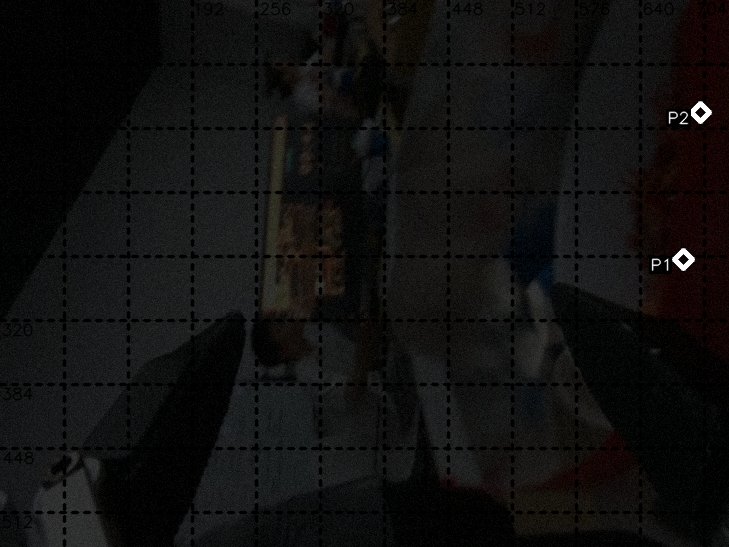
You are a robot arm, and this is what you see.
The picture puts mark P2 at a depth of 141 mm.
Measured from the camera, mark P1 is 145 mm away.
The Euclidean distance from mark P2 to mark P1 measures 42 mm.
